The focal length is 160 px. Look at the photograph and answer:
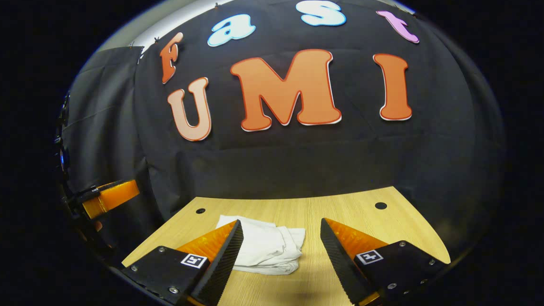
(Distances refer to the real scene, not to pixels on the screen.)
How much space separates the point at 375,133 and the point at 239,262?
660 millimetres

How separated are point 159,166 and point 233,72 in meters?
0.664

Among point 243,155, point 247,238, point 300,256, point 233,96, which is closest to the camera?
point 300,256

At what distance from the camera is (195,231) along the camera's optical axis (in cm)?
47.4

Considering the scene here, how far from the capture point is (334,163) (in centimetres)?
55.8

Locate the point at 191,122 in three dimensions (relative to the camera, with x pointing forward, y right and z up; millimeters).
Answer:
(593, -353, 154)

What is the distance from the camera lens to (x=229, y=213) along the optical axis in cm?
60.8

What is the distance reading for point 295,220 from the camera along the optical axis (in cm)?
50.8

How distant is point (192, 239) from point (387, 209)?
75.6 centimetres

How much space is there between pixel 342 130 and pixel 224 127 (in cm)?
43.8

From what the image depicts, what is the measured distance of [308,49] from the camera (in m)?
0.386

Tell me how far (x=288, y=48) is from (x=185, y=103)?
488 millimetres

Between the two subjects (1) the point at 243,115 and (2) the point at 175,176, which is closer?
(1) the point at 243,115

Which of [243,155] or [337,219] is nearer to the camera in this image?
[337,219]

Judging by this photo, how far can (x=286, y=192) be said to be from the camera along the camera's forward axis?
643mm

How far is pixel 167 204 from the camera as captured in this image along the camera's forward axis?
28.00 inches

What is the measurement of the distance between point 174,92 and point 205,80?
0.195 meters

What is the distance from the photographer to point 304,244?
37.7 centimetres

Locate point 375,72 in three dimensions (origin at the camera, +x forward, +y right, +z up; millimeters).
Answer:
(368, 359, 324)

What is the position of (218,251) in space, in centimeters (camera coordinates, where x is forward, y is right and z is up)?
(8.5, -4.1, -8.1)

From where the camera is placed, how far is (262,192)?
0.665 metres

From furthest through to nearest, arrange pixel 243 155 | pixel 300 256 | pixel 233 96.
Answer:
1. pixel 243 155
2. pixel 233 96
3. pixel 300 256

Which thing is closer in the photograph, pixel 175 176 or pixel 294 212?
pixel 294 212
